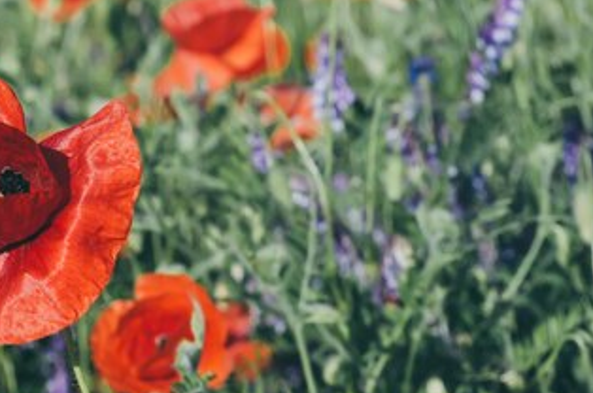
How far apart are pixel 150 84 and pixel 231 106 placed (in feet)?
1.24

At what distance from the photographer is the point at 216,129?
2.44m

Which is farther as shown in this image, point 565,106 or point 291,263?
point 565,106

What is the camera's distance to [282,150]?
2.31m

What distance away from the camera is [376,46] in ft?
8.25

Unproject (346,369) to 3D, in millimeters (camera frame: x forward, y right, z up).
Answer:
(1874, 60, -206)

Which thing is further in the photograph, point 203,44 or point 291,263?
point 203,44

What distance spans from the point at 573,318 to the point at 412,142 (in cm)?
43

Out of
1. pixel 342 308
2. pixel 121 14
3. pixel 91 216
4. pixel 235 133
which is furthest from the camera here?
pixel 121 14

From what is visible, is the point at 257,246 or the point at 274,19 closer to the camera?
the point at 257,246

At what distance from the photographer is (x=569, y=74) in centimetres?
246

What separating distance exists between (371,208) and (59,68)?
3.59 ft

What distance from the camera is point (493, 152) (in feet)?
7.37

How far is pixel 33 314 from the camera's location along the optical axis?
1.25 m

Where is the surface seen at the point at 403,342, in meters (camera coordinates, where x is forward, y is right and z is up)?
(1.93, 0.13, -0.18)

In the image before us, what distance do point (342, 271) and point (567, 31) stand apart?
0.82 m

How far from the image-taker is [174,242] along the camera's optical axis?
80.4 inches

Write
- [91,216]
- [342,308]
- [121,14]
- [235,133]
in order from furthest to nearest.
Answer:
[121,14], [235,133], [342,308], [91,216]

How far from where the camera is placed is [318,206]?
212cm

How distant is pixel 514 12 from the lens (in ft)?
6.90

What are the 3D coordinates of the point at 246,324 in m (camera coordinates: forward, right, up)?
(1.94, -0.06, -0.16)

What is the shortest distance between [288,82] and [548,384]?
133 cm

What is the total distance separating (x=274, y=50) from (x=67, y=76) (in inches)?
19.7
